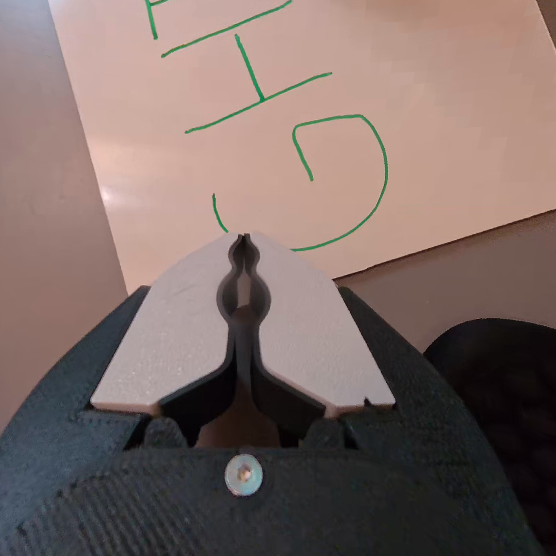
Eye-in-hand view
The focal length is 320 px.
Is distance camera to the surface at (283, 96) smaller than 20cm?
Yes.
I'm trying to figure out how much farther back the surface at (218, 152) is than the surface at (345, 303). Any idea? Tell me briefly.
About 5.3cm.
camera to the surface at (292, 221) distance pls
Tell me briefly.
Estimated at 14.9cm.
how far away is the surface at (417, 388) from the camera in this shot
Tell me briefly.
7.3cm or so.
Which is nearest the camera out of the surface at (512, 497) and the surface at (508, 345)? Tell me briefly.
The surface at (512, 497) is closer.
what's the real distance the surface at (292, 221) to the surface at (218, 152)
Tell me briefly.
Approximately 4.8cm.
